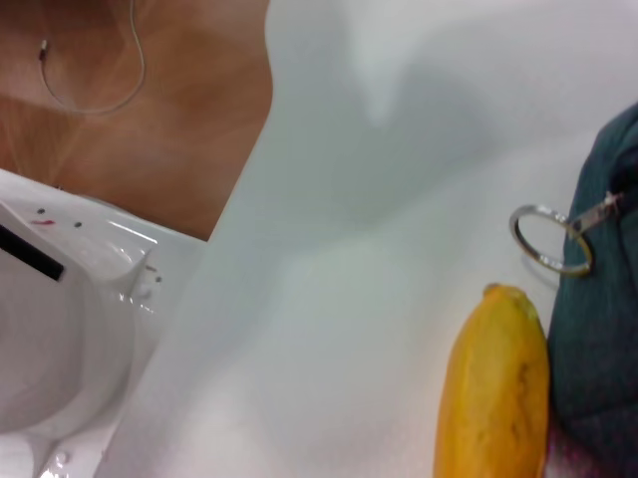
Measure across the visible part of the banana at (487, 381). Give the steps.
Real span ≈ 3.9 cm
Opposite edges: (445, 379), (549, 386)
Span in the image = √((549 − 445)² + (386 − 379)²) = 104 px
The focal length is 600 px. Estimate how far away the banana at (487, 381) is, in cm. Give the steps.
Depth = focal length × real span ÷ span in the image = 600 × 3.9 ÷ 104 = 22.5 cm
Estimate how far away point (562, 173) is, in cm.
28.0
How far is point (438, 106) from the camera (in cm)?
29.2
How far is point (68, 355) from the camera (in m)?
0.687
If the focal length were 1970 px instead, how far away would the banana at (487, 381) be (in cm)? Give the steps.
Depth = focal length × real span ÷ span in the image = 1970 × 3.9 ÷ 104 = 73.9 cm
